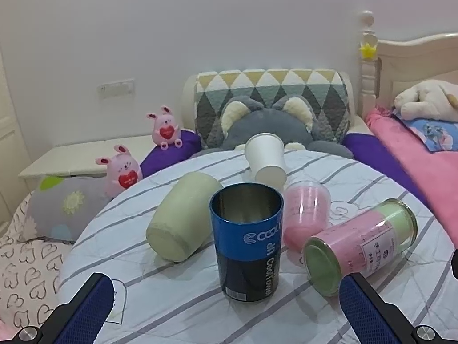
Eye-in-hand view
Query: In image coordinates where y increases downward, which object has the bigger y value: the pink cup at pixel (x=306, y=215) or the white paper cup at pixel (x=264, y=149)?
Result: the pink cup
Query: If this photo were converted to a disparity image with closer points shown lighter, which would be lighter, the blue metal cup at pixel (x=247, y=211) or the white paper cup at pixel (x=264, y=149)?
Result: the blue metal cup
